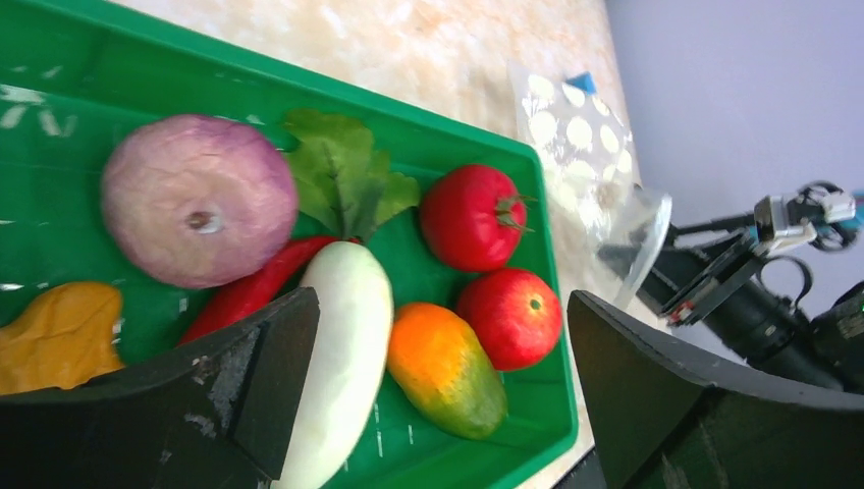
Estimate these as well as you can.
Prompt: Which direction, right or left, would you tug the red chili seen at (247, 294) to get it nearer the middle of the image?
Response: Right.

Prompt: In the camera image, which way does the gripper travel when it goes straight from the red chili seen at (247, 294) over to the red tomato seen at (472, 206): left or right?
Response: Right.

